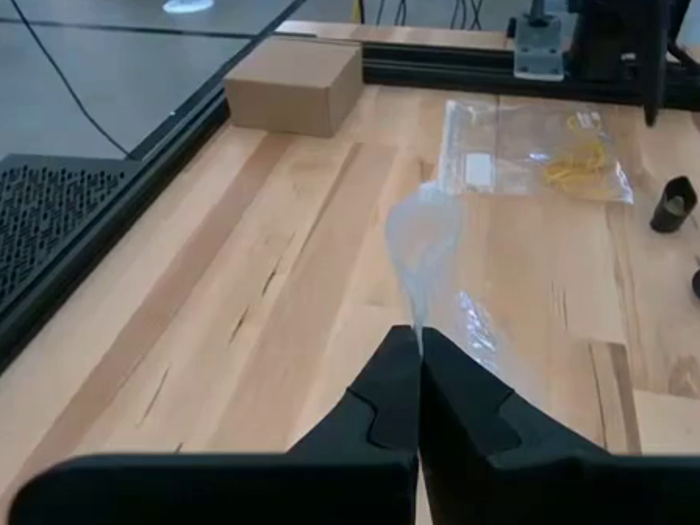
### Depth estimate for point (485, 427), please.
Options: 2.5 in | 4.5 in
2.5 in

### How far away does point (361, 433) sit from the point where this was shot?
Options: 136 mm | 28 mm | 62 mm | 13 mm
62 mm

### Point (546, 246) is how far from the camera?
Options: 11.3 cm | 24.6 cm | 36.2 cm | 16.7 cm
36.2 cm

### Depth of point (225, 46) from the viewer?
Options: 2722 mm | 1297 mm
2722 mm

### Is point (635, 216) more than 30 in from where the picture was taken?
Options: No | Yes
No

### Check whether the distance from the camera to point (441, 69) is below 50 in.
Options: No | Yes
Yes

